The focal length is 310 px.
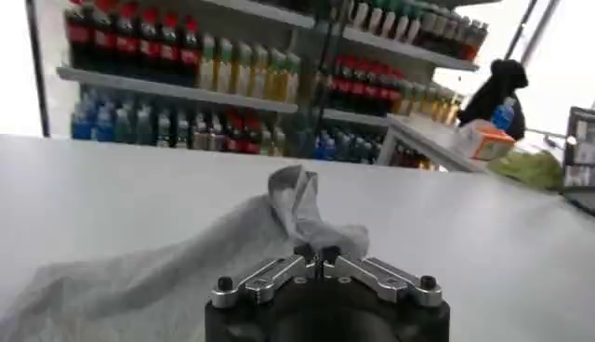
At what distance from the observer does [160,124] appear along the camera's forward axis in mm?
1225

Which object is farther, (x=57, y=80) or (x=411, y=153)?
(x=411, y=153)

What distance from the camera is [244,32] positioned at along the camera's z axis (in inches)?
58.98

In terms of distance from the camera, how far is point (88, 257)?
11.51 inches

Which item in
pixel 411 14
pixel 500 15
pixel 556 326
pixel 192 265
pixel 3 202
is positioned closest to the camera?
pixel 192 265

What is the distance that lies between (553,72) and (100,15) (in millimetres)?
3297

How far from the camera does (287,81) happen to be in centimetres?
133.1

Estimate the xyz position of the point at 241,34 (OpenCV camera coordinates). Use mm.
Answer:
(-280, -687, 1497)

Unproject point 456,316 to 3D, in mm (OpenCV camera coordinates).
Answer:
(178, 158, 341)

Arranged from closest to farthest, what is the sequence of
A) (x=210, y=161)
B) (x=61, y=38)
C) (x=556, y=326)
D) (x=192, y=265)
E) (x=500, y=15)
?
(x=192, y=265) < (x=556, y=326) < (x=210, y=161) < (x=61, y=38) < (x=500, y=15)

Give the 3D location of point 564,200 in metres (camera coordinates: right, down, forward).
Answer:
(0.734, 0.070, 0.838)

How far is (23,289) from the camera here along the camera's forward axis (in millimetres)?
249

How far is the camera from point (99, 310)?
229 millimetres

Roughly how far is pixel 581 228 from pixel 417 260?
0.535 metres

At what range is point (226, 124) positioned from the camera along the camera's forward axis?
136.7 centimetres

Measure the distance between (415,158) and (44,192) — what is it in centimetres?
171.6

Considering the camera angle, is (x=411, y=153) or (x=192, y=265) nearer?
(x=192, y=265)

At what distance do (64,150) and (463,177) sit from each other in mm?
868

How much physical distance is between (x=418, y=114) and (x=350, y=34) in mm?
464

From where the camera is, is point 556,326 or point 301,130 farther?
point 301,130

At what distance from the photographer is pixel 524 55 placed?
2.584 metres

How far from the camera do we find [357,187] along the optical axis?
0.587 m

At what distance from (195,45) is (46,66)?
484 millimetres
